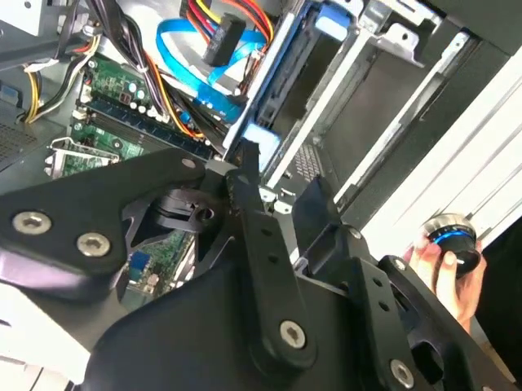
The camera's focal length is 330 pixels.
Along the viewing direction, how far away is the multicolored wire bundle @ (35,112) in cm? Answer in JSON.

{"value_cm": 32.3}

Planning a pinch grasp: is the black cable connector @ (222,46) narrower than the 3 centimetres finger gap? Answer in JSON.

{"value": true}

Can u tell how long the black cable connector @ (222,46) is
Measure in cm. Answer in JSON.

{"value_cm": 2.5}

